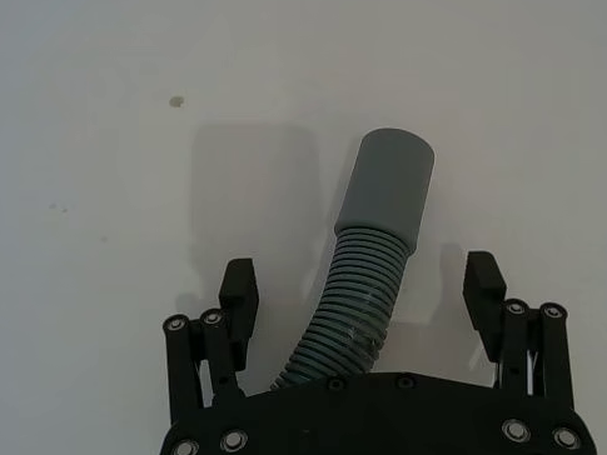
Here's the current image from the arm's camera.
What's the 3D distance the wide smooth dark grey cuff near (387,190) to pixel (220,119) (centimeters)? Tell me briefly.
About 8.3 cm apart.

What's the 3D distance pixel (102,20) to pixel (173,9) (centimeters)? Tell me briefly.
About 3.2 cm apart.

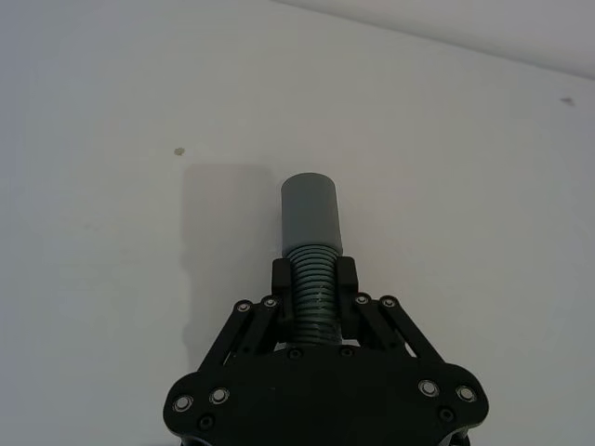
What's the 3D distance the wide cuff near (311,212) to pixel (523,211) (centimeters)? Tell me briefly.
About 15.3 cm apart.

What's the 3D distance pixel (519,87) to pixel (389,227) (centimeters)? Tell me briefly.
About 17.2 cm apart.

